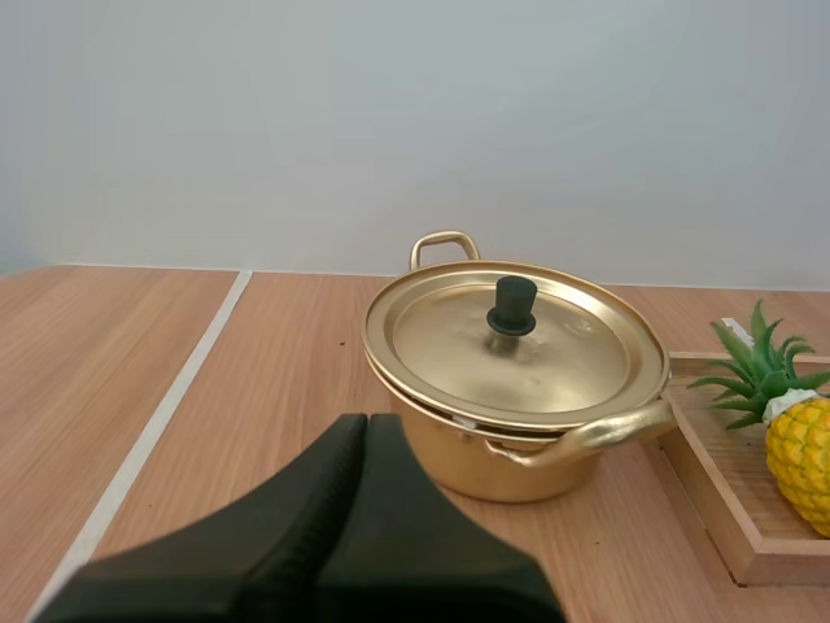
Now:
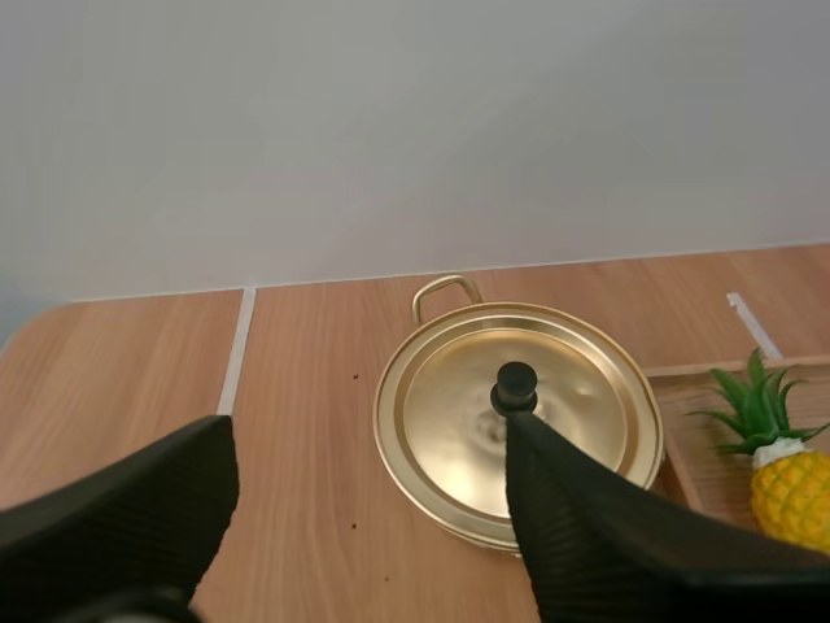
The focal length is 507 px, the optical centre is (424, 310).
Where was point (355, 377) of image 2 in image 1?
[342, 343]
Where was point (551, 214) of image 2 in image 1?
[551, 225]
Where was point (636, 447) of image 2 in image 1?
[639, 370]
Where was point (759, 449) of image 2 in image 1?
[770, 402]
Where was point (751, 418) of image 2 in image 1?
[758, 371]
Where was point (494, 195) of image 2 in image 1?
[498, 196]
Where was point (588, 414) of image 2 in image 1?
[588, 343]
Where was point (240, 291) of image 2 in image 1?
[236, 272]
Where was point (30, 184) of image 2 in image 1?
[62, 125]
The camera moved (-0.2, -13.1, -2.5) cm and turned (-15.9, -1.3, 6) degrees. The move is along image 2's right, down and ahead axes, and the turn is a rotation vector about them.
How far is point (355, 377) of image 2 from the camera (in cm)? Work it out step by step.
Same point in image 1: (342, 343)
Lens distortion: small
Without the rotation = (342, 343) rotated by (15.9, 1.3, -6) degrees = (349, 209)
Disparity in y = 209 - 377 = -168 px
Pixels from centre = 209 - 310 = -101 px
Depth = (focal length * move down - pixels from centre * move ahead) / disparity = (507 * (-13.1) - (-101) * (-2.5)) / (-168) = (-6641.7 - 252.5) / (-168) = -6894.2 / (-168) = 41.0 cm
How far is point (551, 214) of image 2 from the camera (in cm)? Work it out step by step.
Same point in image 1: (551, 225)
Lens distortion: small
Without the rotation = (551, 225) rotated by (15.9, 1.3, -6) degrees = (558, 53)
Disparity in y = 53 - 214 = -161 px
Pixels from centre = 53 - 310 = -257 px
Depth = (focal length * move down - pixels from centre * move ahead) / disparity = (507 * (-13.1) - (-257) * (-2.5)) / (-161) = (-6641.7 - 642.5) / (-161) = -7284.2 / (-161) = 45.2 cm
